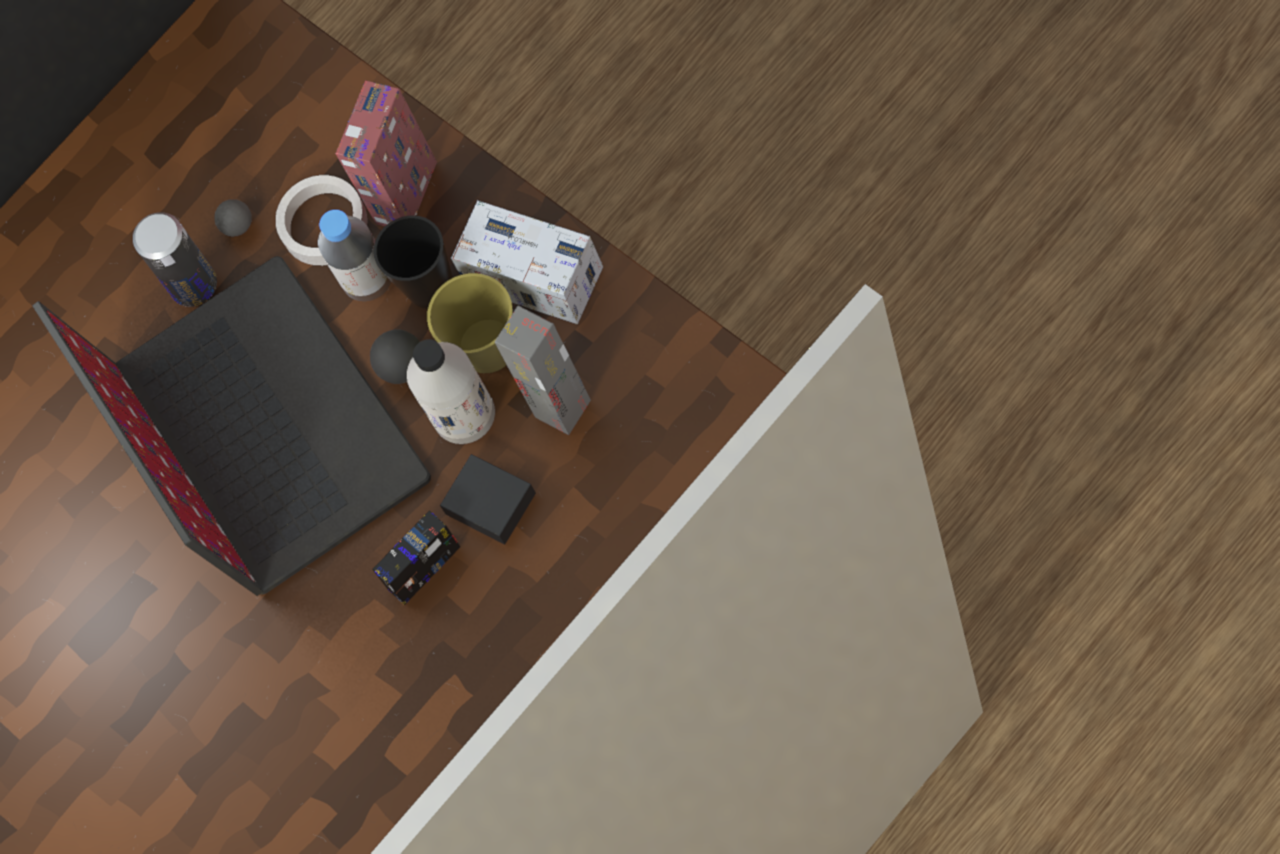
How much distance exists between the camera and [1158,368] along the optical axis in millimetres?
4183

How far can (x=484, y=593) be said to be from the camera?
324.0 cm

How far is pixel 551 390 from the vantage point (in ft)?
10.454

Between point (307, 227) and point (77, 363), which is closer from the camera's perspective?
point (77, 363)

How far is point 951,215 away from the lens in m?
4.312

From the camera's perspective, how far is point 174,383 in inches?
132.68

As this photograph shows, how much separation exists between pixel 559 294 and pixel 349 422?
0.263 m

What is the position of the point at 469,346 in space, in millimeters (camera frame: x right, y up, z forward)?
(-179, 84, 3338)

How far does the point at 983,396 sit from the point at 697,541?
56.73 inches

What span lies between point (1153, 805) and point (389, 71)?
1507 mm

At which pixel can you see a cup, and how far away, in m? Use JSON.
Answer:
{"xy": [413, 258], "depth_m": 3.362}

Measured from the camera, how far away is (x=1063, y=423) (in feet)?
13.705

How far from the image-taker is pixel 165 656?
3273mm

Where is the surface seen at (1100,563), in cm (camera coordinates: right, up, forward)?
(59.3, -17.6, 410.0)

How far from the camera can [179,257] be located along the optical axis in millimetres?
3311

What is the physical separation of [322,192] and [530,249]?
284 mm

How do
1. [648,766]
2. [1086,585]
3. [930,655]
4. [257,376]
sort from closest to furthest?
[648,766], [257,376], [930,655], [1086,585]

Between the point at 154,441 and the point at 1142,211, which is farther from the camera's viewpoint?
the point at 1142,211
